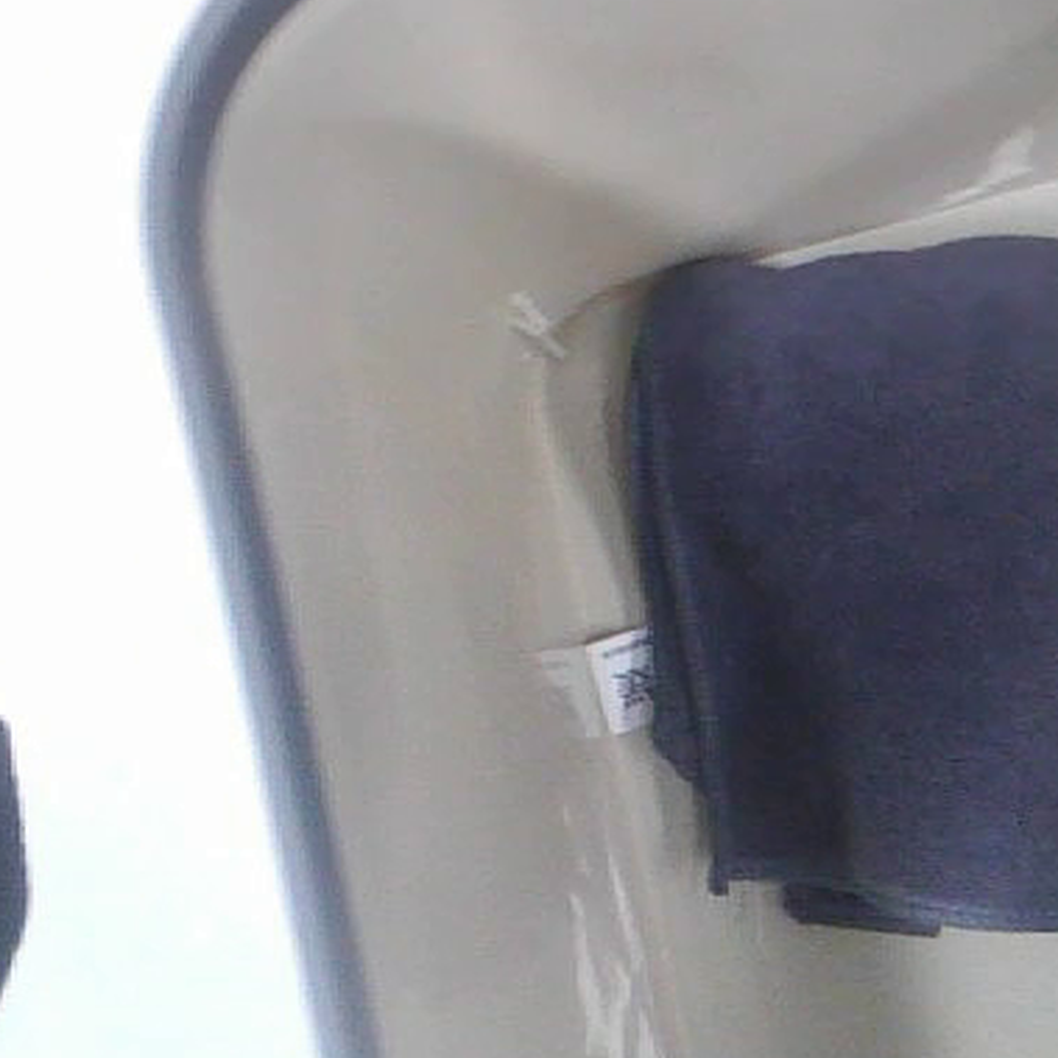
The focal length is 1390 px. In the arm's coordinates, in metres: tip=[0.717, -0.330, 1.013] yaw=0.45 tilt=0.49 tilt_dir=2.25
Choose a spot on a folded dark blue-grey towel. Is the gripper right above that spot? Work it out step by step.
Folded dark blue-grey towel: at (961, 562)
Spot straight below the gripper: (629, 664)
Gap right in the picture ≈ 0.080 m
Gap up in the picture ≈ 0.027 m
Picture right, in the arm's axes = (cos(yaw), sin(yaw)) = (cos(0.45), sin(0.45)) = (0.900, 0.435)
Picture up, in the arm's axes = (-sin(yaw), cos(yaw)) = (-0.435, 0.900)
Move = gap right * picture right + gap up * picture up = 0.080 * (0.900, 0.435) + 0.027 * (-0.435, 0.900) = (0.060, 0.059) m
New position = tip + move = (0.717, -0.330) + (0.060, 0.059) = (0.777, -0.271) m
Length of the move = sqrt(0.060^2 + 0.059^2) = 0.084 m
Lined up (within 0.02 m)? 0.084 >= 0.02, so no
